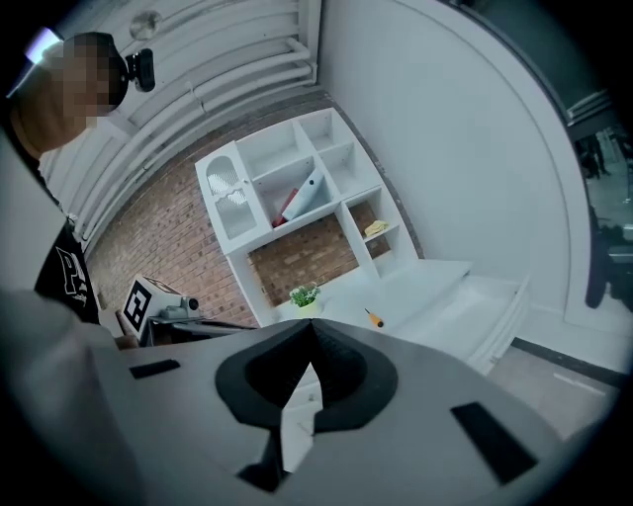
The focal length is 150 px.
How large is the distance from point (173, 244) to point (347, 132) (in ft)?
5.311

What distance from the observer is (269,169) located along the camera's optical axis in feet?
3.229

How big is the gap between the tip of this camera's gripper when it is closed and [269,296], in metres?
1.048

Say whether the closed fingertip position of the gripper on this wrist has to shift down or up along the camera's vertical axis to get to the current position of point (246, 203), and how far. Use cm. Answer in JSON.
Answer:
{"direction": "up", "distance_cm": 29.9}

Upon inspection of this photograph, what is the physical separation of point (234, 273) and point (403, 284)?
0.854 metres

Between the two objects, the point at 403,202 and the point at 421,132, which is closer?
the point at 421,132

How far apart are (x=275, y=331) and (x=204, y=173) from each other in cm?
103.9

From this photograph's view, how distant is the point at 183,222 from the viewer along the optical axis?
3.382ft

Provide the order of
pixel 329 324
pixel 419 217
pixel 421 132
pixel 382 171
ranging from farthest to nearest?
pixel 382 171 > pixel 419 217 > pixel 421 132 > pixel 329 324

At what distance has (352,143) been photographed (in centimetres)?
81.3

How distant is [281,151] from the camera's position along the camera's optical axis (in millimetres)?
994

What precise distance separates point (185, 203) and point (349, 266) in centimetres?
147.9

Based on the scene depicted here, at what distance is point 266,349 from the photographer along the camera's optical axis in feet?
0.209

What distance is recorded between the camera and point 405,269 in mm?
769

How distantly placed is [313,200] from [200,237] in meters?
0.944

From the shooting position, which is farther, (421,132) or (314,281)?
(314,281)

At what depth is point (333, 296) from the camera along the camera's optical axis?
910 millimetres

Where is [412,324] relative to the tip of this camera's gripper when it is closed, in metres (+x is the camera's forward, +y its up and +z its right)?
(0.326, -0.217, 0.359)

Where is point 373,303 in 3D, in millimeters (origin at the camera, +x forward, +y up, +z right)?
(612, -249, 268)

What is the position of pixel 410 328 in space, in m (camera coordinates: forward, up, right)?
(0.434, -0.286, 0.347)

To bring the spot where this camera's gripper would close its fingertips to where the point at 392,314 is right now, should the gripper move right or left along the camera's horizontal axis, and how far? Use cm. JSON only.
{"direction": "right", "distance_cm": 29.2}

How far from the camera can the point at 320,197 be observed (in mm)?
947

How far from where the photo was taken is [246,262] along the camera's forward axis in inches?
37.73

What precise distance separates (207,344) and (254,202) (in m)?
0.783

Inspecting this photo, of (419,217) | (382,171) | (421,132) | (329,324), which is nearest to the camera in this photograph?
(329,324)

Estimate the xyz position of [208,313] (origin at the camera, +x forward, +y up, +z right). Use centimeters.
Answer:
(102.4, -54.4, -86.4)

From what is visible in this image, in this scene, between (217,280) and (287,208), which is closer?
(287,208)
